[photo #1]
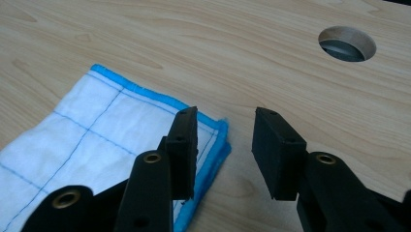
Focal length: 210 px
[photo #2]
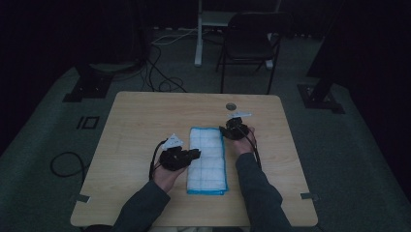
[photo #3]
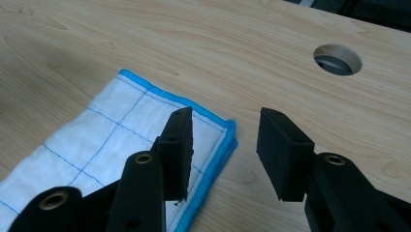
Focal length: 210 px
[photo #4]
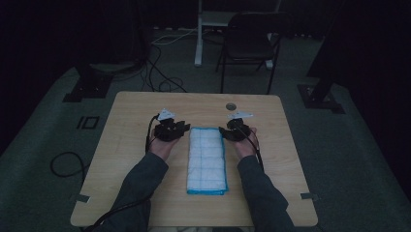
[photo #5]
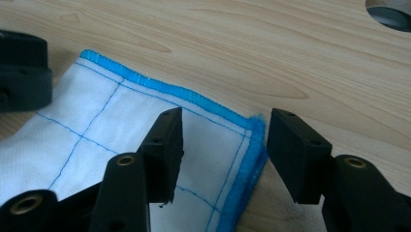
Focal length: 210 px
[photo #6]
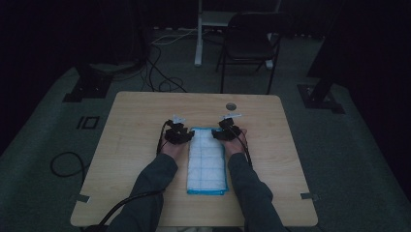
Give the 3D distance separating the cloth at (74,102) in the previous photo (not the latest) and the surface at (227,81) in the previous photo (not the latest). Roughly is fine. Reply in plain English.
A straight line from the cloth at (74,102) in the previous photo (not the latest) to the surface at (227,81) in the previous photo (not the latest) would be 10 centimeters long.
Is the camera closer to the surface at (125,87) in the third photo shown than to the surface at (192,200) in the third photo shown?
No.
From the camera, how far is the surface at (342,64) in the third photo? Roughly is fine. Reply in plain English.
Looking through the camera, the surface at (342,64) in the third photo is about 25 centimeters away.
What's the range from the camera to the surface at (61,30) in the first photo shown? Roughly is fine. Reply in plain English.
The surface at (61,30) in the first photo shown sits 23 centimeters from the camera.
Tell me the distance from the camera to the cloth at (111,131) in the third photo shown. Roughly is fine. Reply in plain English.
Looking through the camera, the cloth at (111,131) in the third photo shown is about 18 centimeters away.
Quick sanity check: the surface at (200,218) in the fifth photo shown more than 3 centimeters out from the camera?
Yes.
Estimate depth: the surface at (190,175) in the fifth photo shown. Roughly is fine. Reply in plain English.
The depth of the surface at (190,175) in the fifth photo shown is 10 centimeters.
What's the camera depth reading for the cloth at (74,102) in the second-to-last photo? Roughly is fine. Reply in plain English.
Seen from the camera, the cloth at (74,102) in the second-to-last photo lies at a depth of 13 centimeters.
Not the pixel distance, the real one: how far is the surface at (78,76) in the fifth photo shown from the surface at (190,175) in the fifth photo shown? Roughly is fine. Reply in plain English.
The estimated distance from the surface at (190,175) in the fifth photo shown to the surface at (78,76) in the fifth photo shown is 10 centimeters.
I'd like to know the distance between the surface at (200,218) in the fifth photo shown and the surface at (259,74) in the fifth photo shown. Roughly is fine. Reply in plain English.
The direct distance between the surface at (200,218) in the fifth photo shown and the surface at (259,74) in the fifth photo shown works out to 10 centimeters.
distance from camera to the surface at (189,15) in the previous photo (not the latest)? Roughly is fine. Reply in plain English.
The camera depth at the surface at (189,15) in the previous photo (not the latest) is 17 centimeters.
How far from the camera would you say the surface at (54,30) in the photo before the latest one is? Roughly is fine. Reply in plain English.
The surface at (54,30) in the photo before the latest one sits 18 centimeters from the camera.
